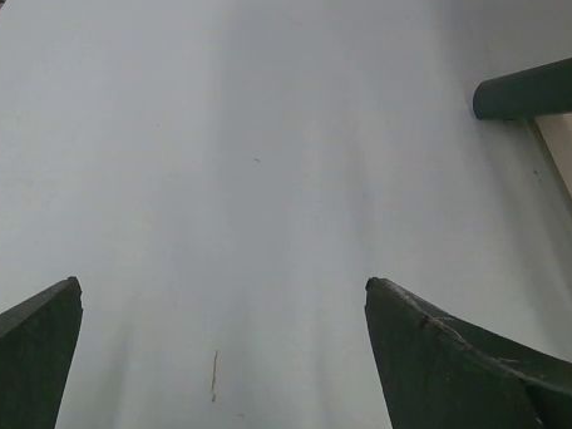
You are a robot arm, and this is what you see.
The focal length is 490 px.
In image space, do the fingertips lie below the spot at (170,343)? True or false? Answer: false
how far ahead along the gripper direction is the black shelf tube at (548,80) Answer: approx. 16.3 cm
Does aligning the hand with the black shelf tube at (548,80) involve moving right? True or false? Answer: true
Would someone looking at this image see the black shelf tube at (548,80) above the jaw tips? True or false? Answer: true
